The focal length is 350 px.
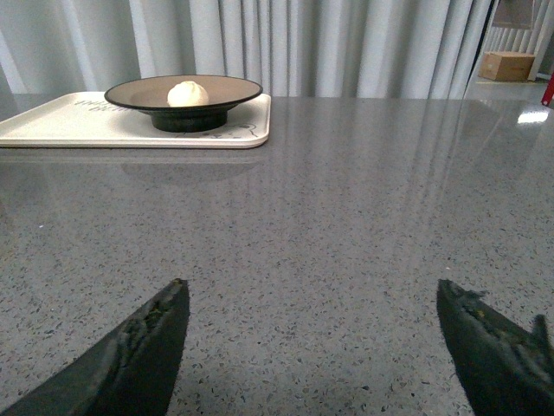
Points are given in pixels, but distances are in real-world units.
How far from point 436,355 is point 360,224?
130 mm

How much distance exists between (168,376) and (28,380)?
0.432ft

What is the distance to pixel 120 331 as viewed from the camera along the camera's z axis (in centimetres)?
7.4

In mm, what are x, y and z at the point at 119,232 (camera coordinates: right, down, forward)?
(-128, 17, 278)

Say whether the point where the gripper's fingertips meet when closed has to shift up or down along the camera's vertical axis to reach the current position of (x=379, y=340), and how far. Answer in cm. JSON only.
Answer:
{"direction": "down", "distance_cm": 4.8}

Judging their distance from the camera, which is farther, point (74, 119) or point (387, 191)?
point (74, 119)

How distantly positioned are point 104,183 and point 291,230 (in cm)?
21.0

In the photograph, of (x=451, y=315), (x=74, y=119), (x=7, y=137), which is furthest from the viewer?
(x=74, y=119)

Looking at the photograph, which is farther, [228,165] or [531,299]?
[228,165]

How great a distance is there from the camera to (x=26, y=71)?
69.2 cm

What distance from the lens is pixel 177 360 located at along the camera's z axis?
91 mm

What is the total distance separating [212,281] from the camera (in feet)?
0.750

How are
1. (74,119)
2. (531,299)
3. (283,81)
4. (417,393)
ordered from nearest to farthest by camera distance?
1. (417,393)
2. (531,299)
3. (74,119)
4. (283,81)

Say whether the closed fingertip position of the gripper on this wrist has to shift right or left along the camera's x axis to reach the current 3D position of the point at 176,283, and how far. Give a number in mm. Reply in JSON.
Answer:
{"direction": "left", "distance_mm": 35}

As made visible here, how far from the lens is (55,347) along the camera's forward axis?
184 millimetres

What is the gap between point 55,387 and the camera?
60 millimetres

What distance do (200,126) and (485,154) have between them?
38.2cm

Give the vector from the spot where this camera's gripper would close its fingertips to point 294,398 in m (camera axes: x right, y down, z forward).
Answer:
(0.000, 0.065, 0.061)

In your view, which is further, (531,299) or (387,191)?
(387,191)

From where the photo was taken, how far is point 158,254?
9.97 inches

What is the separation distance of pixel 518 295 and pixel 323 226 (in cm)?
14.2

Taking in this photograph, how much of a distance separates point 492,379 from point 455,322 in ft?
0.052

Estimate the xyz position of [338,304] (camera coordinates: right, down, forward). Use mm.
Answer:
(37, 57, 212)

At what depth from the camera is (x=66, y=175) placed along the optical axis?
373 mm

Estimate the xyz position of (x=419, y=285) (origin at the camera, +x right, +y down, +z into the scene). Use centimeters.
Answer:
(9.4, 4.9, 22.8)

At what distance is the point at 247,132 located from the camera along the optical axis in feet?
1.605

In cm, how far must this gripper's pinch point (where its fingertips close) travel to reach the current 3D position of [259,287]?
12.8
